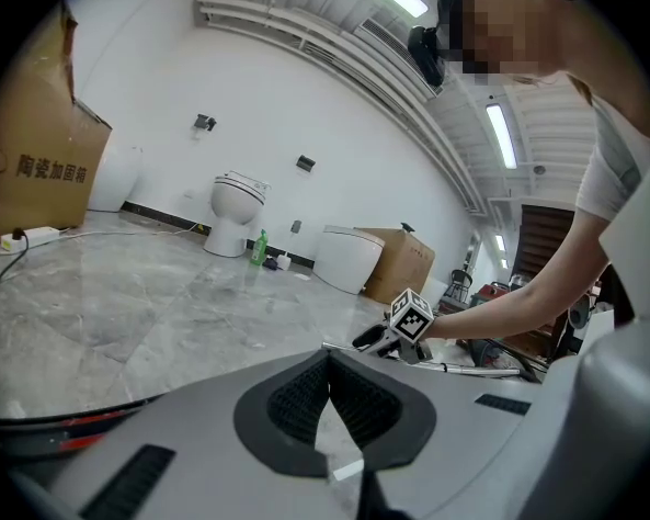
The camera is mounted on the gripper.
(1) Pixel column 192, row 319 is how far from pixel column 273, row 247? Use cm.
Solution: Approximately 150.4 cm
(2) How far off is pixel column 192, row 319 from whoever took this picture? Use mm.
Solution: Approximately 292 mm
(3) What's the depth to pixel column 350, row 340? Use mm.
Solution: Approximately 490 mm
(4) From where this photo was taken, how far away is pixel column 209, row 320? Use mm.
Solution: Approximately 319 mm
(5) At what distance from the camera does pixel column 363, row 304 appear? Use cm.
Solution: Approximately 106.2 cm
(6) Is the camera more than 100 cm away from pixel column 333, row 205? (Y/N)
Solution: Y
